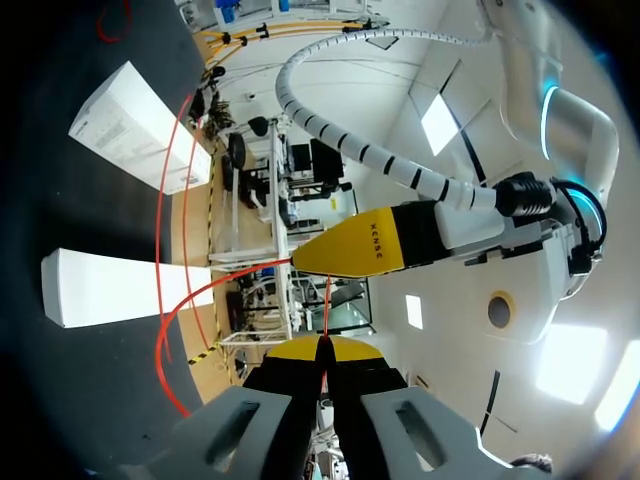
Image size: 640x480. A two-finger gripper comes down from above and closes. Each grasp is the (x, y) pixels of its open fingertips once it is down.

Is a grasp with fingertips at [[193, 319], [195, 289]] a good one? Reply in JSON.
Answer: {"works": false, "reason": "finger_hits_object"}

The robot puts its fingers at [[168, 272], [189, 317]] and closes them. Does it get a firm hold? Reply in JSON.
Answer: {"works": true}

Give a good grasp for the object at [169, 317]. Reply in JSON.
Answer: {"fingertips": [[182, 335], [187, 263]]}

